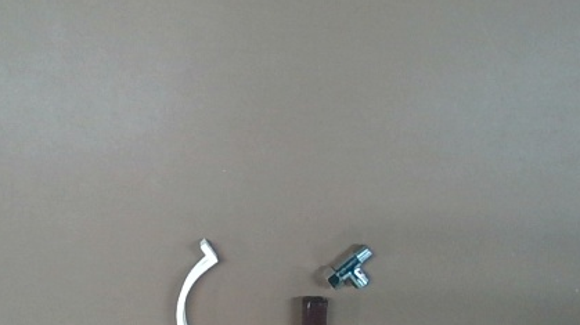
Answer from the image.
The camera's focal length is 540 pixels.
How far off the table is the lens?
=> 619 millimeters.
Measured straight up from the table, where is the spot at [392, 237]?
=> 0 millimeters.
